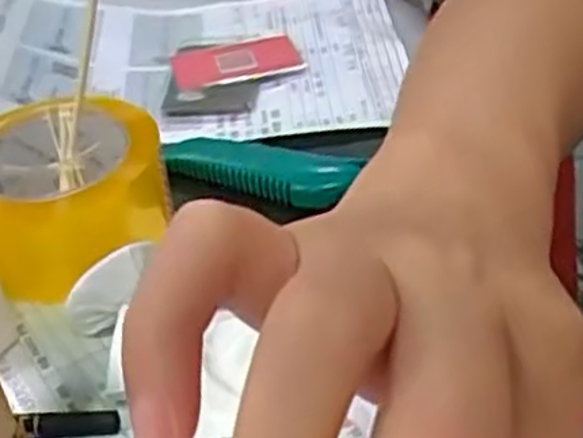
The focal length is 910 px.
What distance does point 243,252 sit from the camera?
6.38 inches

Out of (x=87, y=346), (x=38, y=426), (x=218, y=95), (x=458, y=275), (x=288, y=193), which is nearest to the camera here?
(x=458, y=275)

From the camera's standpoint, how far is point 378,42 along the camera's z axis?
64.0 cm

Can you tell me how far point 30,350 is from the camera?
0.428 metres

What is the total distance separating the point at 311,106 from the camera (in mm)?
578

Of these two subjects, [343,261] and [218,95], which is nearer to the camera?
[343,261]

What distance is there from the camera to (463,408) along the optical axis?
139 mm

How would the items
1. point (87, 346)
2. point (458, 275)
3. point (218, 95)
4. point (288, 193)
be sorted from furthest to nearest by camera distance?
point (218, 95)
point (288, 193)
point (87, 346)
point (458, 275)

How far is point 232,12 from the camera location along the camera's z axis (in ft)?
2.286

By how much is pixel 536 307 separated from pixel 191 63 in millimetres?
492

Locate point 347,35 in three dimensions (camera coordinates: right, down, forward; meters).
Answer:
(0.039, -0.130, 0.648)

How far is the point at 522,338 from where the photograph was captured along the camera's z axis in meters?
0.162

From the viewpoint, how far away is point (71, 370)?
1.363ft

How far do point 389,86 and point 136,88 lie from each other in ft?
0.569

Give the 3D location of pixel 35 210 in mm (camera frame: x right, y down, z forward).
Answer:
(-121, -4, 426)

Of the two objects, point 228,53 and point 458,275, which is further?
point 228,53

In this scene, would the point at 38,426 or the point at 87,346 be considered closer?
the point at 38,426

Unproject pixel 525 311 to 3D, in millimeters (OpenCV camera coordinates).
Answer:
(42, 16, 164)

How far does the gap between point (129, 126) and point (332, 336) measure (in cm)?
34.0

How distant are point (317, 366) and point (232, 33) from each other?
560 mm

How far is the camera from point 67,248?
445 mm

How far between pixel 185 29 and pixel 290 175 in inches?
9.35

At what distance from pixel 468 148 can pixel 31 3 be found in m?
0.496
